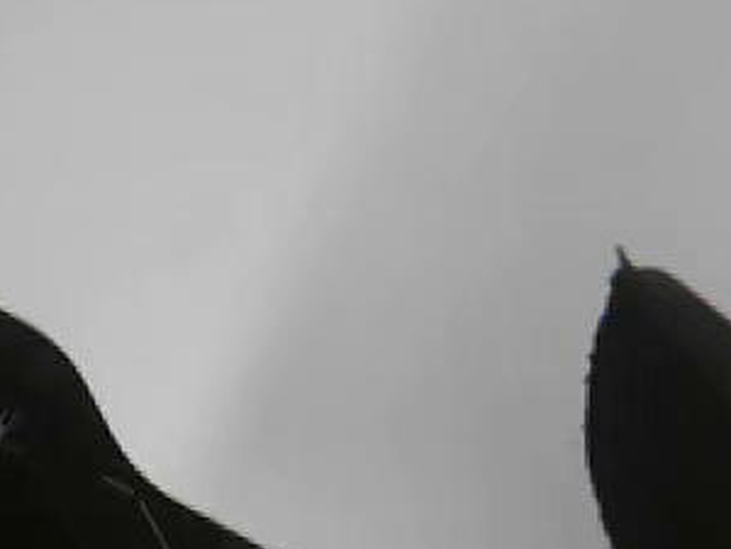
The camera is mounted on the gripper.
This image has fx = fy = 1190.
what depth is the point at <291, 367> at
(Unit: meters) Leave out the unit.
0.357
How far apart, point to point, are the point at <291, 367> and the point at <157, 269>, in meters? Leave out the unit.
0.050
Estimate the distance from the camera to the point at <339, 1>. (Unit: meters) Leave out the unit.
0.363
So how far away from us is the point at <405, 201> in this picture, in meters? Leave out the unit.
0.359
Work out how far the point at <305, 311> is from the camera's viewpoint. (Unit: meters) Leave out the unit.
0.357
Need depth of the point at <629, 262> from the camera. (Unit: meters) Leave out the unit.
0.357
